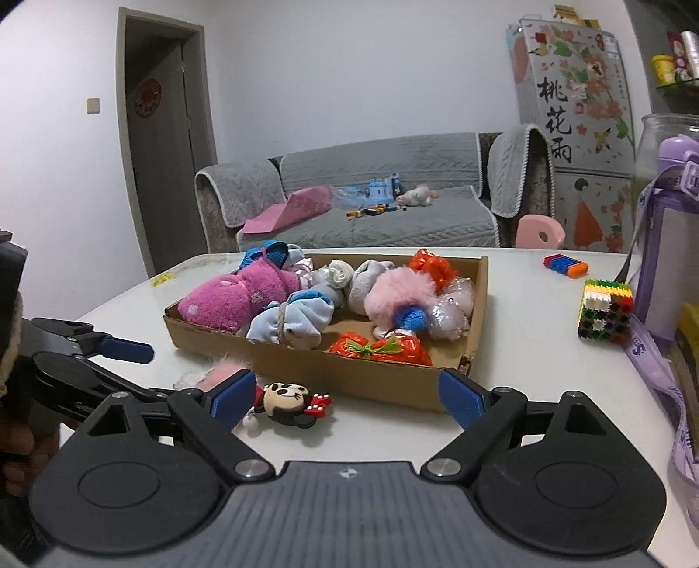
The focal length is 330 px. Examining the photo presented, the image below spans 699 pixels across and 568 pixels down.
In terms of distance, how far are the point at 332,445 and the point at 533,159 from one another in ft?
3.768

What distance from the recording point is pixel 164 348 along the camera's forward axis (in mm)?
358

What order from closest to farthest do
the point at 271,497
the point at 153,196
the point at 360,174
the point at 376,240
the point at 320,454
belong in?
the point at 271,497 < the point at 320,454 < the point at 376,240 < the point at 360,174 < the point at 153,196

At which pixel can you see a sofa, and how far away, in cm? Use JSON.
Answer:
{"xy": [430, 226], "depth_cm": 116.8}

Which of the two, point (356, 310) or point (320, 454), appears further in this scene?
point (356, 310)

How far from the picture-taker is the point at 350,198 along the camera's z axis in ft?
4.910

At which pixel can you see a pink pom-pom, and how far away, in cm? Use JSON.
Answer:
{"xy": [401, 291], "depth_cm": 28.6}

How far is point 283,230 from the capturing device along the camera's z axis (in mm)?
1410

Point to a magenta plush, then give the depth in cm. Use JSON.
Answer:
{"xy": [232, 302], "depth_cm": 31.3}

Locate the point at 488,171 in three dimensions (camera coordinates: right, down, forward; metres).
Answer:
(0.651, -0.594, 1.345)

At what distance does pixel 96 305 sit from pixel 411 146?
1815mm

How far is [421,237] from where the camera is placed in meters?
1.177

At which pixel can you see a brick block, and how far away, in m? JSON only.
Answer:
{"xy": [606, 312], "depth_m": 0.227}

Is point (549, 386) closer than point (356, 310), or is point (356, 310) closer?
point (549, 386)

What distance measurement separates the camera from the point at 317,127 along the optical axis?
1.772m

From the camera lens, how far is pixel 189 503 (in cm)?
4.3

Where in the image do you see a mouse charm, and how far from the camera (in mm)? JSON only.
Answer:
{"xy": [291, 404], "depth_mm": 209}

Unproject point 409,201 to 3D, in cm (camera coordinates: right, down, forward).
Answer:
(26.5, -42.9, 137.1)

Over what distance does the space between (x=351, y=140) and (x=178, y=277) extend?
1469mm

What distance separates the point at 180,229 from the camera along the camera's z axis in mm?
2183

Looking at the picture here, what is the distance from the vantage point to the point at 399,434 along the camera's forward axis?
0.205 metres

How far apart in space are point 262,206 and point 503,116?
55.96 inches
